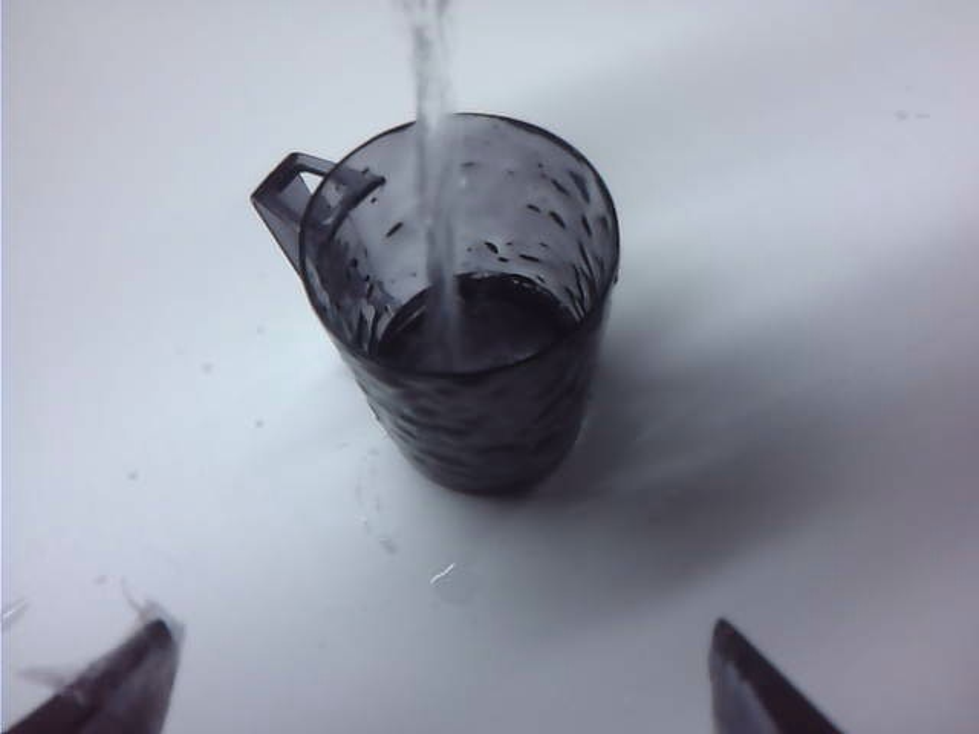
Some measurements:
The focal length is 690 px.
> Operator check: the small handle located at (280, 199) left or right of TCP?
left
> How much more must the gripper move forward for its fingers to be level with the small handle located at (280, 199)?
12.3cm
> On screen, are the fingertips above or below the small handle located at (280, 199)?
below
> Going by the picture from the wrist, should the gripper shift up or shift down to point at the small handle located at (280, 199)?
up
